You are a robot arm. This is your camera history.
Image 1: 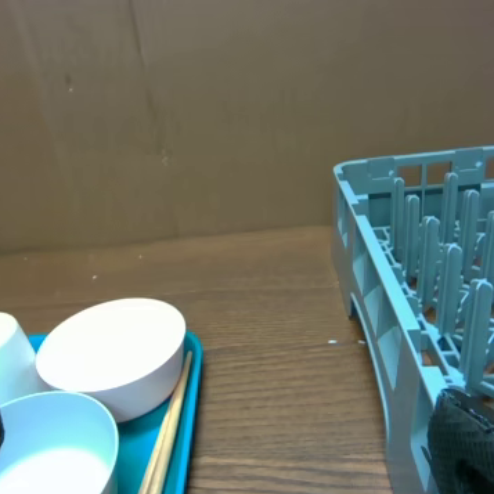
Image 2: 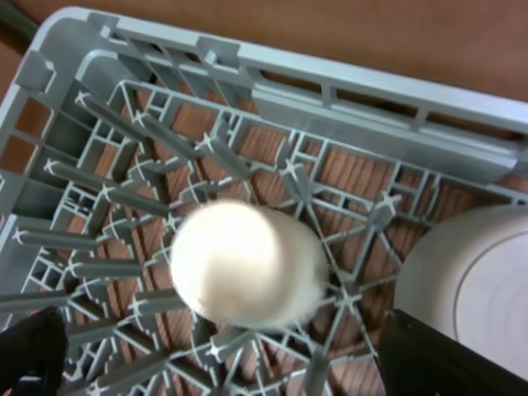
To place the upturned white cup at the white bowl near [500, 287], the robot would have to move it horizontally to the right in the image.
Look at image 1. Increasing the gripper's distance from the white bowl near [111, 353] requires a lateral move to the right.
